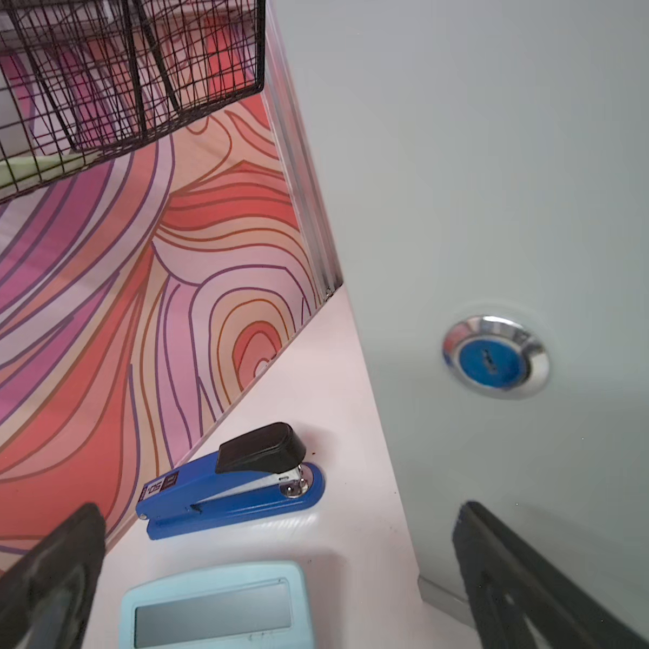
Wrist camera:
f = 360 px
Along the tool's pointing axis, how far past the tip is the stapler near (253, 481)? Approx. 13.8 centimeters.
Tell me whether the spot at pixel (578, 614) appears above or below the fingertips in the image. In the image, the spot at pixel (578, 614) is below the fingertips.
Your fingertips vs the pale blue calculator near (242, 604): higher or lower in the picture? The fingertips are higher in the picture.
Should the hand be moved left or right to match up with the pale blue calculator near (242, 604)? My answer: left.
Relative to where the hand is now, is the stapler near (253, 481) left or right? I'd say left.
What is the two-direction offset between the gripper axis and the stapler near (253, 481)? The sideways and vertical offset from the gripper's axis to the stapler near (253, 481) is 1.8 centimeters to the left and 14.3 centimeters down.
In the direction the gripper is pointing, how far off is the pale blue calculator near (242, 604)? Approx. 5.4 centimeters.
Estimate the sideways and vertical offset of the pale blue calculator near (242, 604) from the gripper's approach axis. The gripper should go 2.0 centimeters to the left and 13.9 centimeters down.
